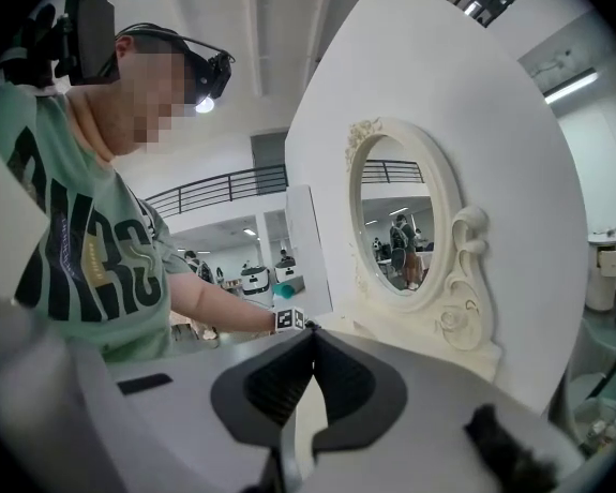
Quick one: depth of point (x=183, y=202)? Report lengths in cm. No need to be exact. Estimated at 394 cm.
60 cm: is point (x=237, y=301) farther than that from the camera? no
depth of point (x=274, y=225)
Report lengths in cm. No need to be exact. About 417 cm.
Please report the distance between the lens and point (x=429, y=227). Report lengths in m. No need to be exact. I'd say 0.39 m.
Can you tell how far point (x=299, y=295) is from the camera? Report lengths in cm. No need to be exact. Looks like 171 cm.
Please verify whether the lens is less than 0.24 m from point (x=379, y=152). no
